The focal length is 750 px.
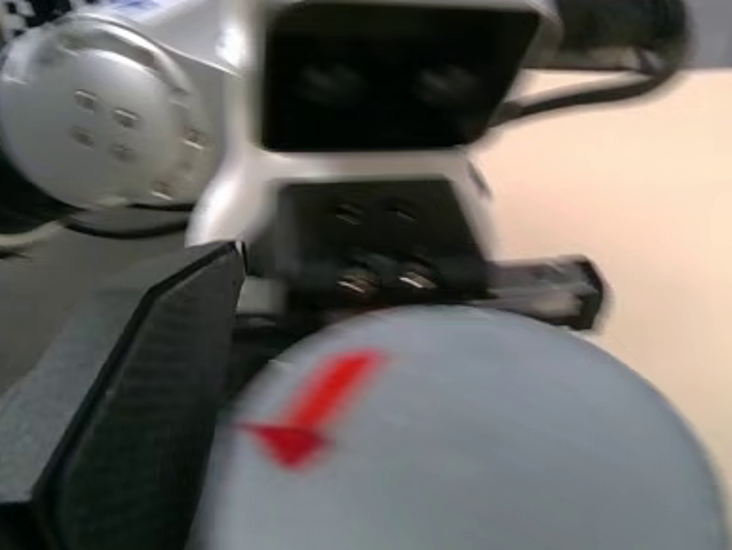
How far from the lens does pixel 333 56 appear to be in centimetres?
11.0

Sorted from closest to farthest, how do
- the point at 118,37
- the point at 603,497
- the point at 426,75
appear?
the point at 603,497 < the point at 426,75 < the point at 118,37

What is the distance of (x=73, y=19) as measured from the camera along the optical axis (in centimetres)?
21.6

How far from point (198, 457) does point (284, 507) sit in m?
0.012

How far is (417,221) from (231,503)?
69 millimetres

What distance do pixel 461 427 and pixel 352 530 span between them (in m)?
0.015

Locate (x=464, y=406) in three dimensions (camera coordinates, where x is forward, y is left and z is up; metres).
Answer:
(0.080, -0.010, -0.014)

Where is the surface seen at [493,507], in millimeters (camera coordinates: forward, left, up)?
(73, -12, -22)

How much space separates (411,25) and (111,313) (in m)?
0.058

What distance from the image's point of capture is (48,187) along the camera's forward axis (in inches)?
9.53

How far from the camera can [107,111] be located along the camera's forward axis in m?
0.217

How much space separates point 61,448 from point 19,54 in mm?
193

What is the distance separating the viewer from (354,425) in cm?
7.9

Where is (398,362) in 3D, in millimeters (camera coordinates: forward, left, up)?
(84, -4, -9)

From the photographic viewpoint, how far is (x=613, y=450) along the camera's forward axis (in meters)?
0.077

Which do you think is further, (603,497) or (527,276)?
(527,276)

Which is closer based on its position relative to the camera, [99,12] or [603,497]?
[603,497]

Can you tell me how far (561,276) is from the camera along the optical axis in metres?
0.141

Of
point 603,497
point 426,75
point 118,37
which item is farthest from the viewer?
point 118,37

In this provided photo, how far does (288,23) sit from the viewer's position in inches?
4.02

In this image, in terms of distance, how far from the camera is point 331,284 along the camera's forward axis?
0.404 ft

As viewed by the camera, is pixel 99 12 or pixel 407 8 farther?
pixel 99 12

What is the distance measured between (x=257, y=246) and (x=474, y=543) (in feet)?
0.278
